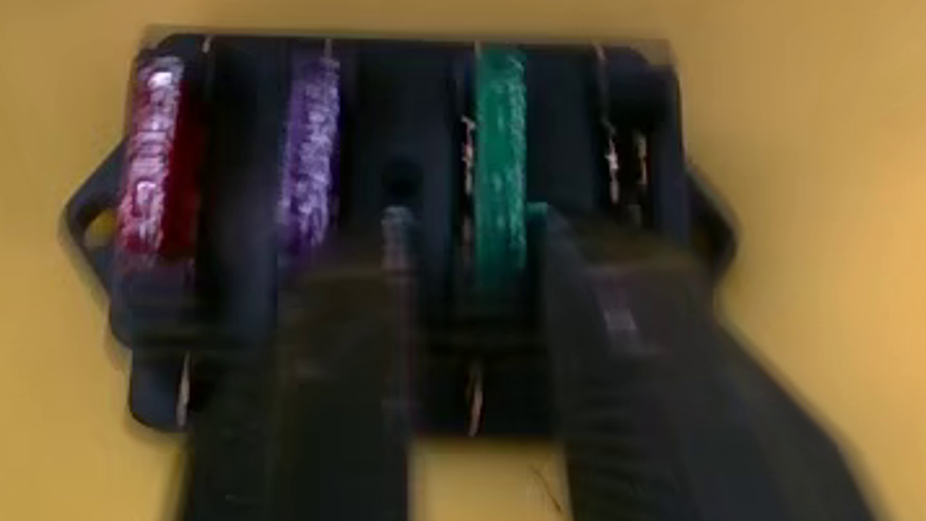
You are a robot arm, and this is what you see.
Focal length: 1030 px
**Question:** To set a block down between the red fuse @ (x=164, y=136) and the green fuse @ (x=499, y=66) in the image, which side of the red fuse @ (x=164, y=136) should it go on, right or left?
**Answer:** right

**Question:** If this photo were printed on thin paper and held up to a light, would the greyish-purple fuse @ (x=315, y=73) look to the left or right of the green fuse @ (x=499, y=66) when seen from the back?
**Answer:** right

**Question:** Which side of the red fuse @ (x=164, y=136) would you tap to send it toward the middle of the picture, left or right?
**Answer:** left

